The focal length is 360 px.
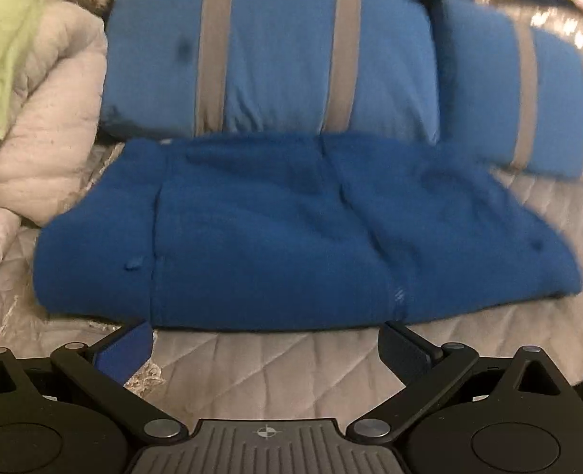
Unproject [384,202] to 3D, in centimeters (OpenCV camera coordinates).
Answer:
(9.0, -3.3, 33.0)

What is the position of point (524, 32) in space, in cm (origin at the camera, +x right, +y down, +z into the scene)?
(44.8, -38.4, 47.2)

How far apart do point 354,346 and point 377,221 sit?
0.113 metres

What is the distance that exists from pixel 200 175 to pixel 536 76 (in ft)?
2.014

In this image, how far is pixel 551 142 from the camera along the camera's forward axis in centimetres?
52.3

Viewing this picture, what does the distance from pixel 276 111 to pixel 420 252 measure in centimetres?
32.2

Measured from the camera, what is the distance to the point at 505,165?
555 mm

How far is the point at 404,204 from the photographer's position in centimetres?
33.6

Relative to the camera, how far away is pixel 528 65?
18.93 inches

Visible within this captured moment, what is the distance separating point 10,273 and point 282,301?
264mm

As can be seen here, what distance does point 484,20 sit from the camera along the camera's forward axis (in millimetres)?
471

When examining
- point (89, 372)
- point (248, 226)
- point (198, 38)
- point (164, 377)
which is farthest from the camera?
point (198, 38)

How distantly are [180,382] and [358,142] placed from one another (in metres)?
0.351

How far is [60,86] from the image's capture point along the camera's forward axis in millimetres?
331

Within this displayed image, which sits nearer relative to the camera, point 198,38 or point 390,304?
point 390,304

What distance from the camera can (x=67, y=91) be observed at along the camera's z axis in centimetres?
33.9

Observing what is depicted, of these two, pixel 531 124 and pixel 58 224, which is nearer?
pixel 58 224

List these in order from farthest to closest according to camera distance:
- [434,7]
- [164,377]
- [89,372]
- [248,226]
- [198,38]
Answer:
[434,7], [198,38], [248,226], [164,377], [89,372]

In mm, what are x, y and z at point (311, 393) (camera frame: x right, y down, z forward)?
(14, 96, 202)

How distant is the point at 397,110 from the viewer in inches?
19.79

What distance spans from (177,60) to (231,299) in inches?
14.94

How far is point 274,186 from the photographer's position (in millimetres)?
355

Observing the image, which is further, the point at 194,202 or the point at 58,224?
the point at 194,202
